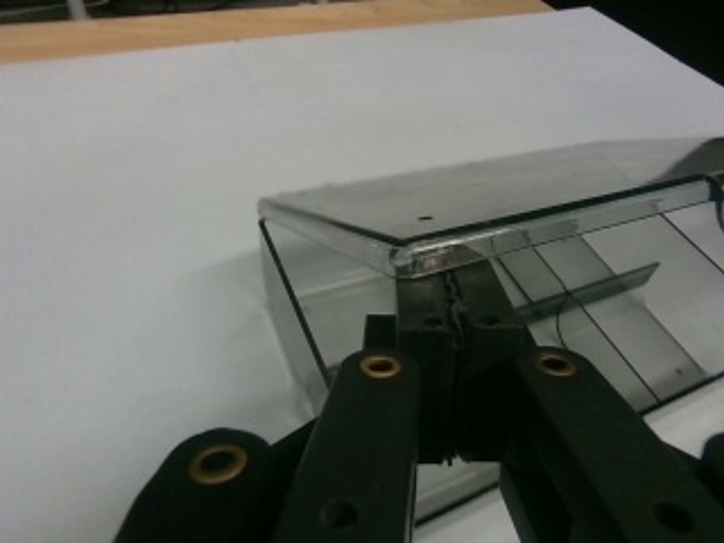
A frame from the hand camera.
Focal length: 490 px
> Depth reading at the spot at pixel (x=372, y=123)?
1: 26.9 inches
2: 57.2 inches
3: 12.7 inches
3
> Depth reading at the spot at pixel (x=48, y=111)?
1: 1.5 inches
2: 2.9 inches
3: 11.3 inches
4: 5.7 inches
3
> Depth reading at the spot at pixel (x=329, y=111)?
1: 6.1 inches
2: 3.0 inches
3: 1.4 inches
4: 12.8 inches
4
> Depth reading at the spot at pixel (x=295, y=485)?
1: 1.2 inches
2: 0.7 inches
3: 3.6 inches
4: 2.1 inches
4
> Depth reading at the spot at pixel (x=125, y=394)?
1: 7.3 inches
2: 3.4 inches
1
